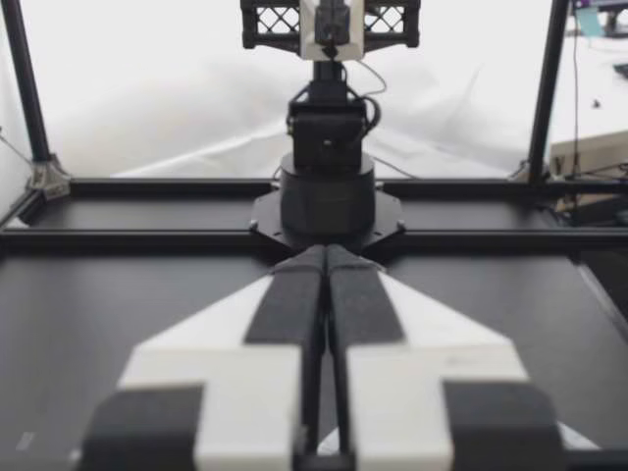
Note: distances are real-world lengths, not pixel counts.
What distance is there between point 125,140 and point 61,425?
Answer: Around 0.651 m.
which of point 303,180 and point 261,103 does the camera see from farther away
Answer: Point 261,103.
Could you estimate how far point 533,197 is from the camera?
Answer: Around 0.945 m.
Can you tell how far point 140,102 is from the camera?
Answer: Around 1.073 m.
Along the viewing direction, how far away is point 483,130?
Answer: Around 1.086 m.
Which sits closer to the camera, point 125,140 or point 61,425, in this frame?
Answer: Point 61,425.
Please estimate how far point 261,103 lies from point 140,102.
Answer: Around 0.209 m.
